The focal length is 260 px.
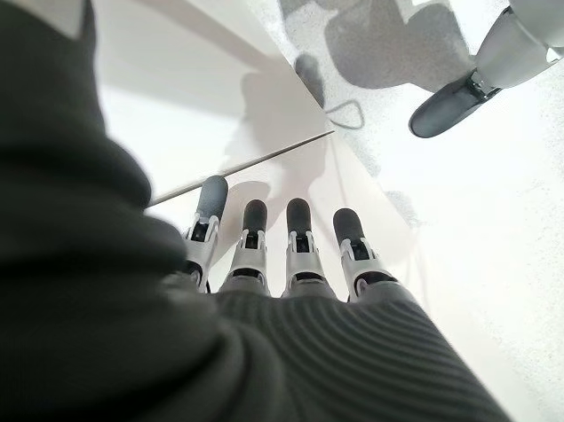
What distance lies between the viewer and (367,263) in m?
0.10

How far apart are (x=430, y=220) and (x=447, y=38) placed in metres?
0.31

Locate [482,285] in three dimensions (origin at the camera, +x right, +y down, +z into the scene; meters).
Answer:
(0.385, 0.143, 0.540)

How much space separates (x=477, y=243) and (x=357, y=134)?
30.1cm

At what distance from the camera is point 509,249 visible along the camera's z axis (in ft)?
1.67

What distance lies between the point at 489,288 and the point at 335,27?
0.57 metres

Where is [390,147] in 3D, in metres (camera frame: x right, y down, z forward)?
(0.203, -0.120, 0.523)

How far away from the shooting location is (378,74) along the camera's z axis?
49.3 centimetres

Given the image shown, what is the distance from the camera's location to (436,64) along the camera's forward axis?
462 millimetres

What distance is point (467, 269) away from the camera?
541mm

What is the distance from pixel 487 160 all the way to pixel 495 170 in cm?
2.1

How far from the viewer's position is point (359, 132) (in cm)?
53.2

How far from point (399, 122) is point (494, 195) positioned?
0.676 ft

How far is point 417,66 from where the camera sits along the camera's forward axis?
47.2 centimetres

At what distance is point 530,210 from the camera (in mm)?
481

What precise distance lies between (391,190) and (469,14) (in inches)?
11.70

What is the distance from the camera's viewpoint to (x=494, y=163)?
1.572 ft

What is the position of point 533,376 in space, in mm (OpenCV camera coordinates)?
(507, 335, 553)
